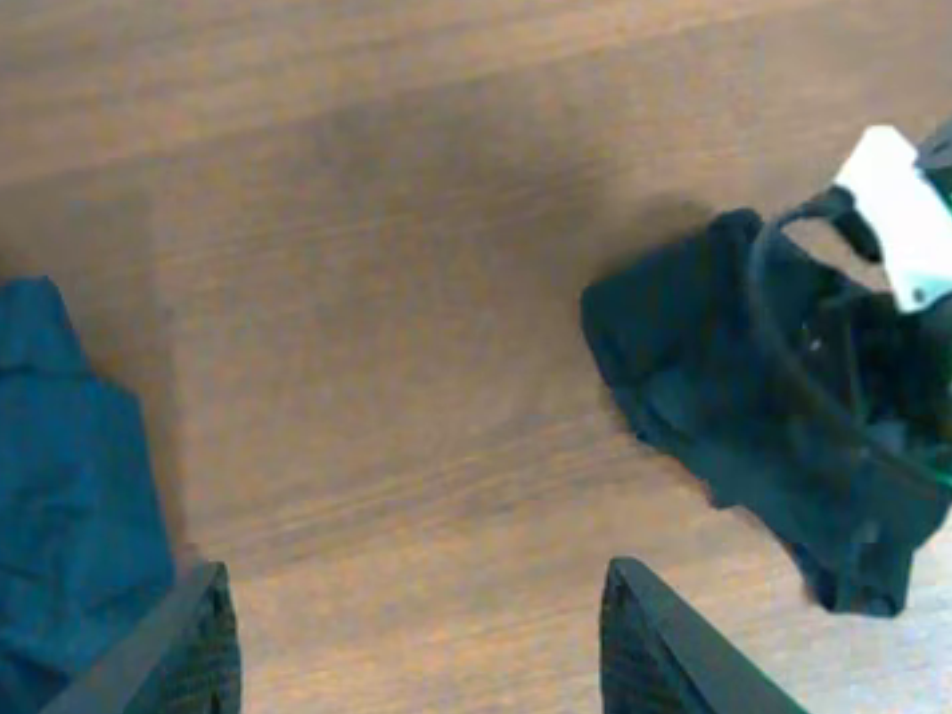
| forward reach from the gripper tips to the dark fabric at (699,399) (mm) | 335 |
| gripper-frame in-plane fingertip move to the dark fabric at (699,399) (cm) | 15.1 to the right and 18.9 down |
